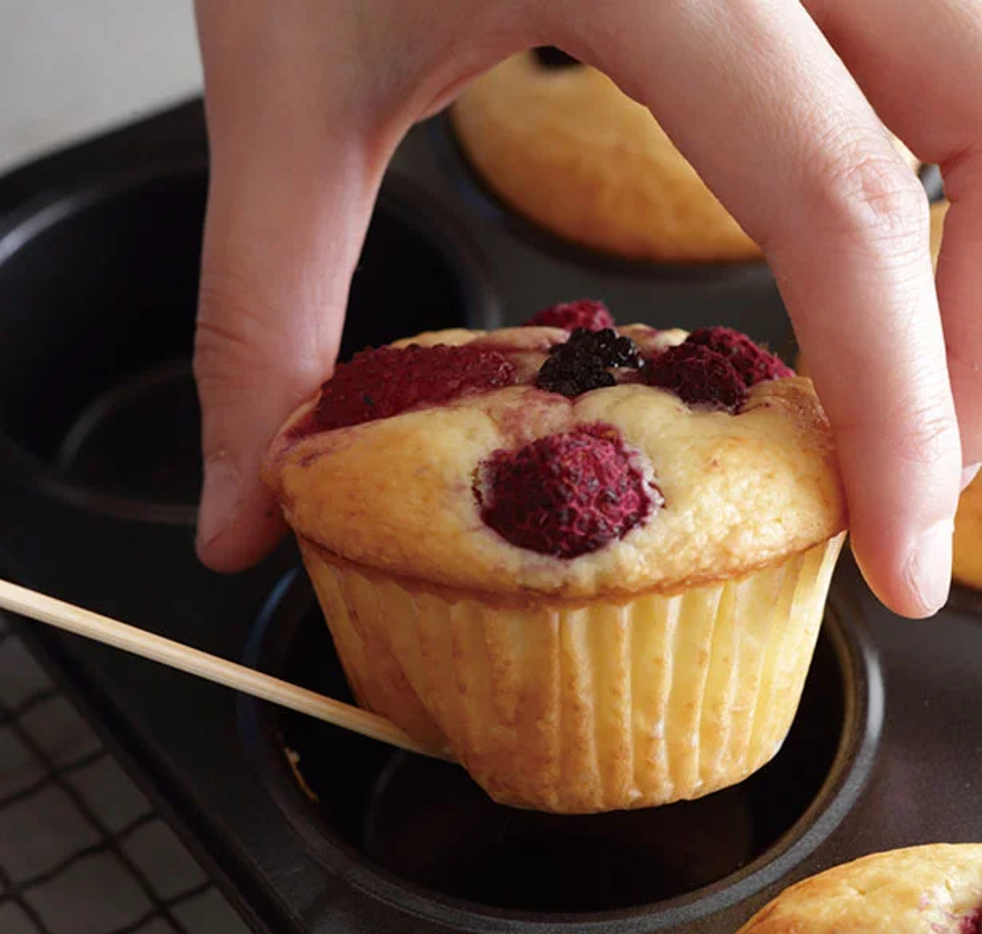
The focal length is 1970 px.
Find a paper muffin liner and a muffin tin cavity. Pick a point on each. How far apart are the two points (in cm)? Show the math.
Paper muffin liner: pixel (588, 677), depth ≈ 24.0 cm
Muffin tin cavity: pixel (532, 848), depth ≈ 27.3 cm
Offset across the image ≈ 2.8 cm
Depth offset = 27.3 − 24.0 = 3.3 cm
Straight-line distance = √(offset across the image² + depth offset²) = √(2.8² + 3.3²) = 4.3 cm
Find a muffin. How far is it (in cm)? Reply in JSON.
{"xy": [570, 551], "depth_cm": 22.6}
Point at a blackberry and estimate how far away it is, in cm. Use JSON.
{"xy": [586, 361], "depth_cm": 24.9}
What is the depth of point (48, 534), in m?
0.31
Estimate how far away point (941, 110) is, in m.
0.26
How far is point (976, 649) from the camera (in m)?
0.28
